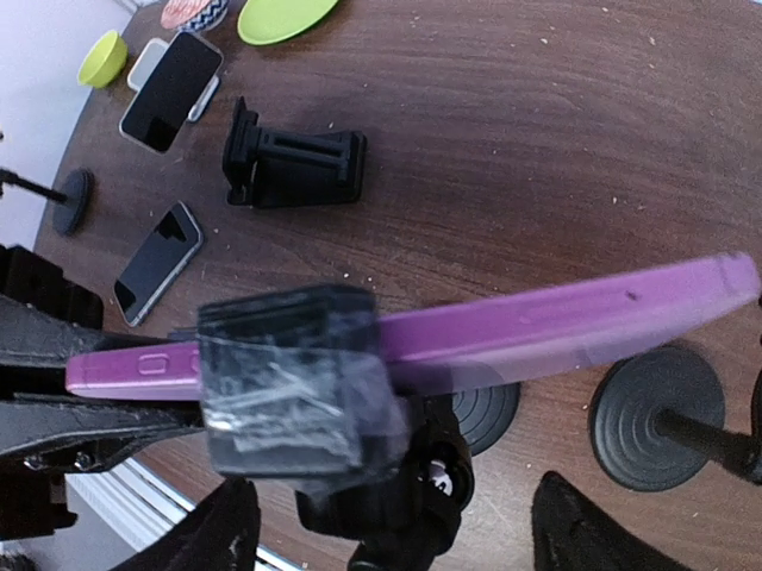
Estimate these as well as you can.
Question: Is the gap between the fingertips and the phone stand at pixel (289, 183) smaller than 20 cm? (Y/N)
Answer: N.

